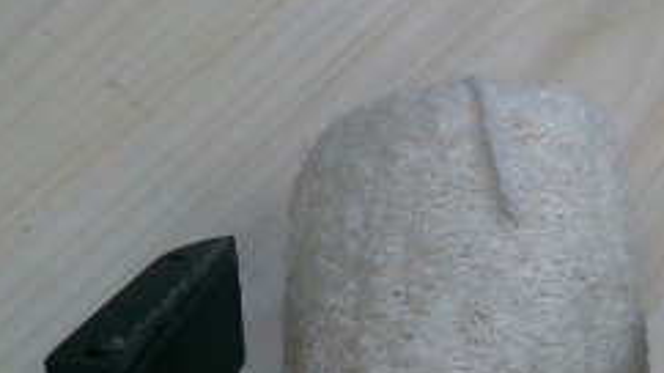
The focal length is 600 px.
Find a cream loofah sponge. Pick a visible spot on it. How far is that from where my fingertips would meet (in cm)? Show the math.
Where the fingertips would meet: at (474, 267), depth ~ 11.2 cm
Cream loofah sponge: at (470, 344), depth ~ 8.1 cm
Forward = object depth - fingertip depth = 8.1 - 11.2 = -3.1 cm
Right of the fingertips ~ -0.3 cm
Down from the fingertips ~ 0.9 cm
Distance = sqrt(forward**2 + right**2 + down**2) = sqrt((-3.1)**2 + (-0.3)**2 + 0.9**2) = 3.2 cm
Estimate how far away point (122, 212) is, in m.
0.148
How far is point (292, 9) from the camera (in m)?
0.167
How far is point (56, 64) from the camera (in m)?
0.161
